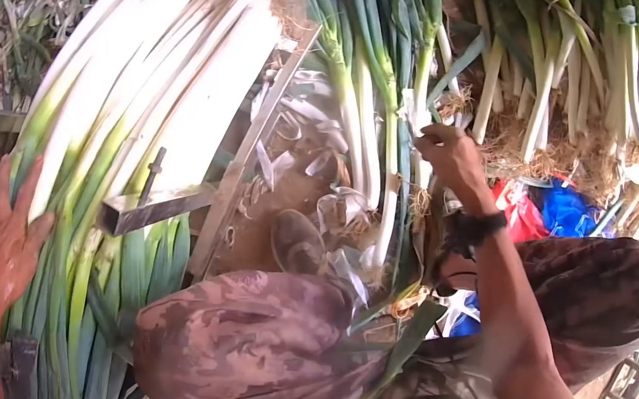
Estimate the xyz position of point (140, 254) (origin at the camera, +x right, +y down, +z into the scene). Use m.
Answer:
(-0.192, 0.056, 0.299)

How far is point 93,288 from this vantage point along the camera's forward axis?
27.9cm

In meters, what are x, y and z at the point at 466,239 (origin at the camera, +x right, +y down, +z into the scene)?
(0.197, 0.051, 0.392)

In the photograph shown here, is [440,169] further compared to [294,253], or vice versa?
[294,253]

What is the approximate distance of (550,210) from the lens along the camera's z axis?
630mm

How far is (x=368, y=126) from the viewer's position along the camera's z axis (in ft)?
2.057

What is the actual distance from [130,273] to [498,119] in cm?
74.4

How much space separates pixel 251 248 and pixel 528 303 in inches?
22.13

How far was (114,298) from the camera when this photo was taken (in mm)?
289

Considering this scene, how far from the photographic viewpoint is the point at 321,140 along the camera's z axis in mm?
653

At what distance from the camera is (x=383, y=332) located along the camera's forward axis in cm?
70.0

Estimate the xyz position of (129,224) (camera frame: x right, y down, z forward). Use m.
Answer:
(-0.164, 0.019, 0.239)

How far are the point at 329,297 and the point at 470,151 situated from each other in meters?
0.295

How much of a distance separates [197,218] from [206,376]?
345 millimetres

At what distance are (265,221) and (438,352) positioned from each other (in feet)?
1.454

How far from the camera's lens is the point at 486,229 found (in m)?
0.339

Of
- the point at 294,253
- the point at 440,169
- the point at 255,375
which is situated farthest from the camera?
the point at 294,253

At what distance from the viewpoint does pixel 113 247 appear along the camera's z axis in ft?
0.953

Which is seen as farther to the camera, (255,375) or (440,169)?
(440,169)

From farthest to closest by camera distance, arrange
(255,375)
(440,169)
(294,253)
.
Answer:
(294,253)
(440,169)
(255,375)

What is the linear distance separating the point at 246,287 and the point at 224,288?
3.6cm

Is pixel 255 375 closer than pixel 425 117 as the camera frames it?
Yes

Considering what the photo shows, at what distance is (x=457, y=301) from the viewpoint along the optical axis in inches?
26.63
